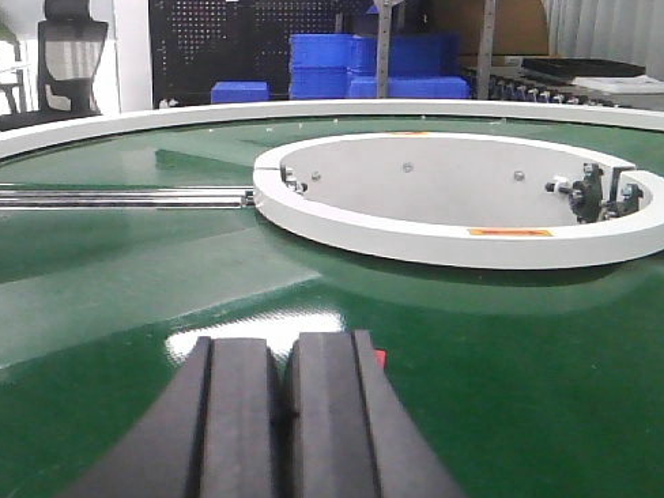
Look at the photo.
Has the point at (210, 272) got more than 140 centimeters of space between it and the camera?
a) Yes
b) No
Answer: b)
